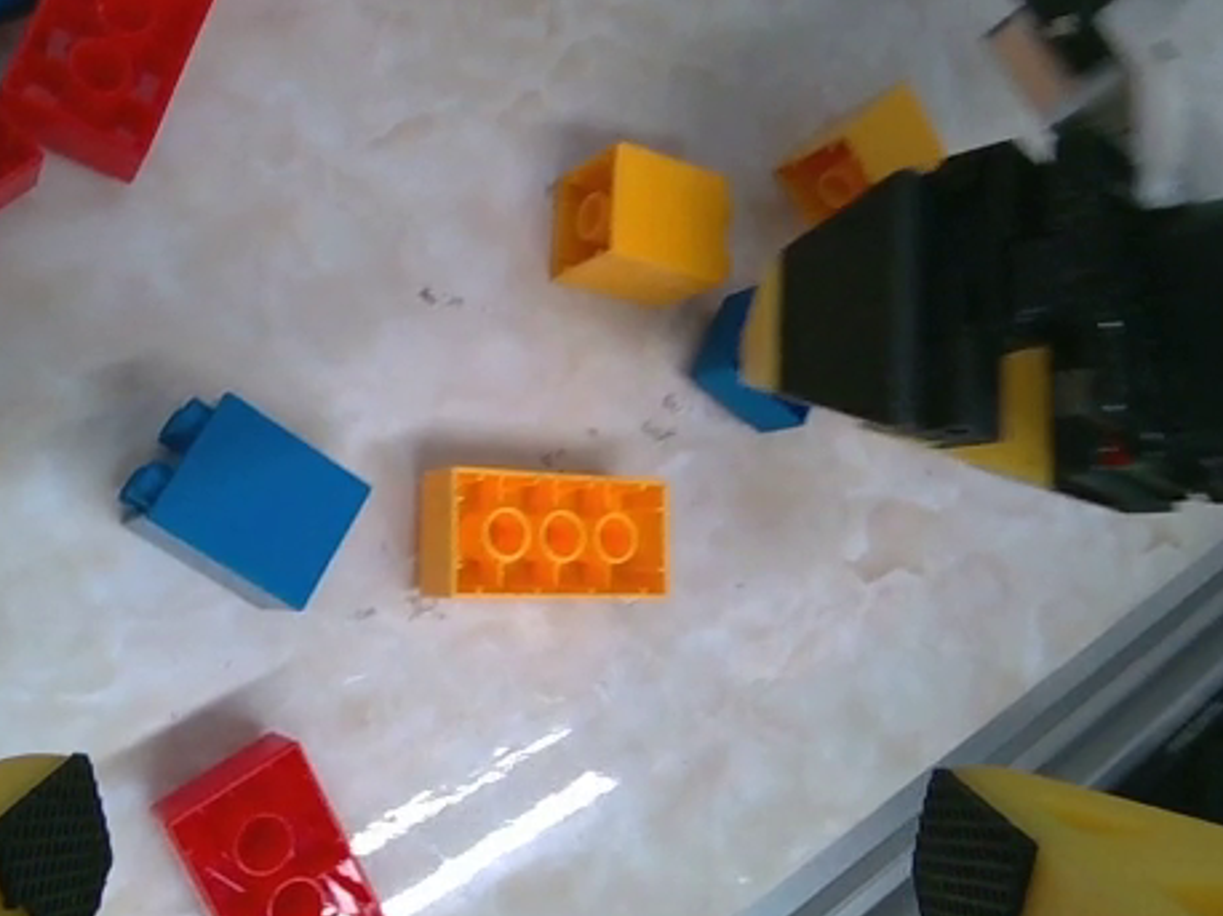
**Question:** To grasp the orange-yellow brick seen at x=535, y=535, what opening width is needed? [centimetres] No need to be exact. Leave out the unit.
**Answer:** 3

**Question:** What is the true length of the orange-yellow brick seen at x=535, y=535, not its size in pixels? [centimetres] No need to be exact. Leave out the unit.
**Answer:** 7

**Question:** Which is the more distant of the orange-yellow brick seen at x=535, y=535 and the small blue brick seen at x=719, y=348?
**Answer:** small blue brick

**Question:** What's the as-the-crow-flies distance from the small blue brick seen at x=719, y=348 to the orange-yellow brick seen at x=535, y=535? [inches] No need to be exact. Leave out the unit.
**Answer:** 4

